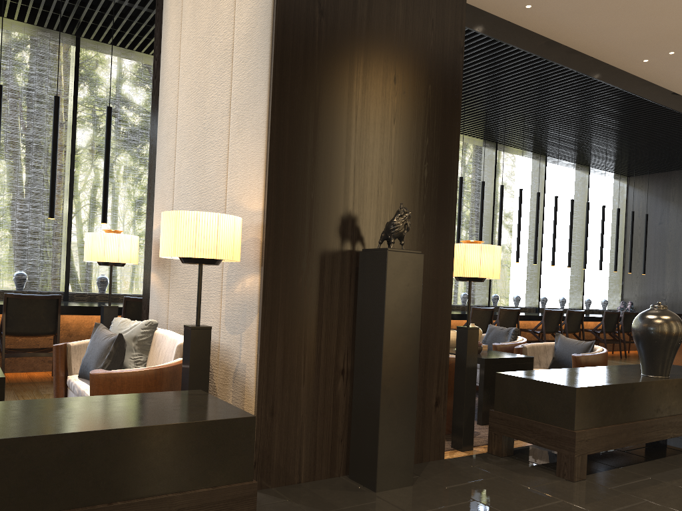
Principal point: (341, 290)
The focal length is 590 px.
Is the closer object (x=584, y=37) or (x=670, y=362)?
(x=670, y=362)

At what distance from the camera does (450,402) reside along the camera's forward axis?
4091mm

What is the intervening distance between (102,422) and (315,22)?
2.16m

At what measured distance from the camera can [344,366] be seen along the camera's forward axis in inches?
123

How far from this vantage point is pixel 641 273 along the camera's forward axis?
44.4 feet

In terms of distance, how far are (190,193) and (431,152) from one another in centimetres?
157

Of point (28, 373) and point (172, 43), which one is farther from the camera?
point (28, 373)

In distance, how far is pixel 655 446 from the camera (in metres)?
4.12

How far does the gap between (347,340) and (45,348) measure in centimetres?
390

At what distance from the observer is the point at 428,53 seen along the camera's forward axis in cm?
339

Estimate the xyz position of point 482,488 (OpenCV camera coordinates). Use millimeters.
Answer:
(731, 1025, 3045)

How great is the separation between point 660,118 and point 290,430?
9005 mm

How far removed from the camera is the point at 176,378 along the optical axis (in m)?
3.02

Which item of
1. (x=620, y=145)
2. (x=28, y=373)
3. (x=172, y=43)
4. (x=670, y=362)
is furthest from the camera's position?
(x=620, y=145)

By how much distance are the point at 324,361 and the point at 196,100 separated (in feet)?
6.46

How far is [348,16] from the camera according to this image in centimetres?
308

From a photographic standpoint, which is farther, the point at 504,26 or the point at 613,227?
the point at 613,227

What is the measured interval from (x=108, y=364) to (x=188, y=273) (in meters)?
0.75

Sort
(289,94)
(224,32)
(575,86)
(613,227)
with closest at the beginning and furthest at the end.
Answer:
(289,94)
(224,32)
(575,86)
(613,227)

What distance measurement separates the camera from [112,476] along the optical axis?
74.5 inches

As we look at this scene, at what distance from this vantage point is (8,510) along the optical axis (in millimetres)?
1735

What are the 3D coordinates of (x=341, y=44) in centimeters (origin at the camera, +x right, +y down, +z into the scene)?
(1, -128, 306)

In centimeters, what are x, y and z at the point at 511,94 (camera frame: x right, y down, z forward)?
(248, -285, 857)
